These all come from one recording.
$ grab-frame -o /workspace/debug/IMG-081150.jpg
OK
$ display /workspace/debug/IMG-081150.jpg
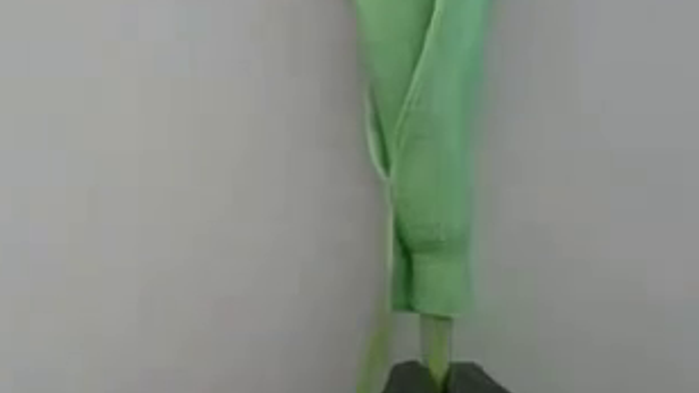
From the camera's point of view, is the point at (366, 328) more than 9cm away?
Yes

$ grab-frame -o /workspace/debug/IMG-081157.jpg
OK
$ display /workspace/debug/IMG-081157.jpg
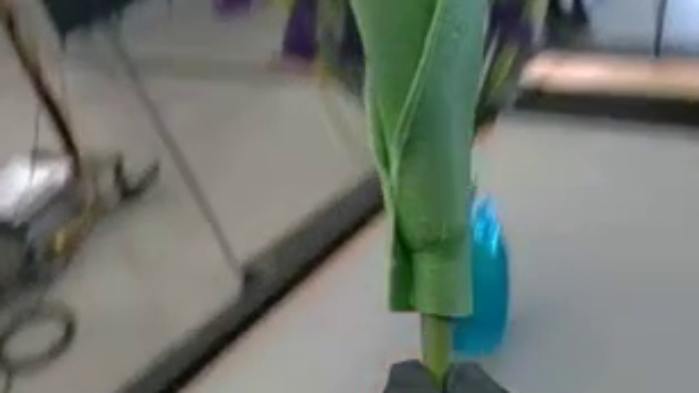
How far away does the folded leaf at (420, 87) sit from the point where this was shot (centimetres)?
Estimated at 10.3cm.

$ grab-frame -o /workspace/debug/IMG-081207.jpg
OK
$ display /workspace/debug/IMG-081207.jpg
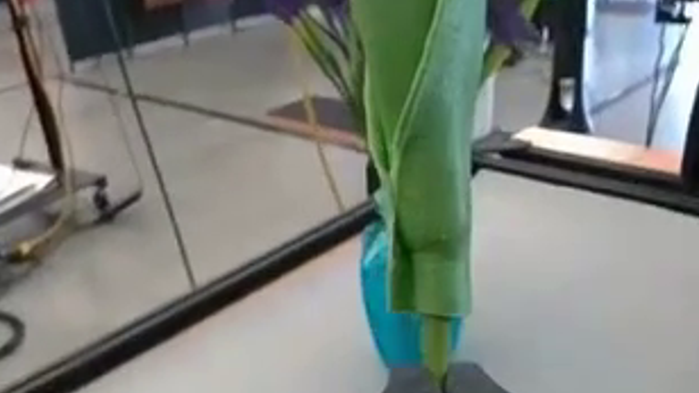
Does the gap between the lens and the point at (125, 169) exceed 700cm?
No

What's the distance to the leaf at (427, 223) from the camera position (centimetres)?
Close to 10.3cm.

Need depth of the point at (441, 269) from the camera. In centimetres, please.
About 10.4cm.

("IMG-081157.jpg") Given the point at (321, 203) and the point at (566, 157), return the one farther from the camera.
The point at (321, 203), I'd say.

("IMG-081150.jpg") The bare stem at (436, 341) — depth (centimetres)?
That's 13.6cm.

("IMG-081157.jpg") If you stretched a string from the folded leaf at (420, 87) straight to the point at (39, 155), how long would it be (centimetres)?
Straight line: 332.8cm.

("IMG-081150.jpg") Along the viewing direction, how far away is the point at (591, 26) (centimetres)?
15.3cm or so.

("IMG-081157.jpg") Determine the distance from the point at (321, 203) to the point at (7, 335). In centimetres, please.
Roughly 110.5cm.

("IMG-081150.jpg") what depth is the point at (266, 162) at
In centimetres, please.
14.8cm, roughly.

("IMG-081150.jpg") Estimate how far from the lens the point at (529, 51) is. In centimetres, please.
Close to 15.2cm.

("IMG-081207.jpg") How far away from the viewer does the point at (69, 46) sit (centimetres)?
About 449.0cm.

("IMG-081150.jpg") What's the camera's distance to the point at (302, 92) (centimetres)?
15.0cm, roughly.

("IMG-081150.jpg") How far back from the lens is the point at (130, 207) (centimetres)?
14.6cm.

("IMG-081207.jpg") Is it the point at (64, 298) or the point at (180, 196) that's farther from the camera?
The farther one is the point at (180, 196).

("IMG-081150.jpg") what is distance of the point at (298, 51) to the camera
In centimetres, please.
It's roughly 15.1cm from the lens.

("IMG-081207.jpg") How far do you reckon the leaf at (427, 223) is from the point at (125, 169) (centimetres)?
Close to 357.3cm.

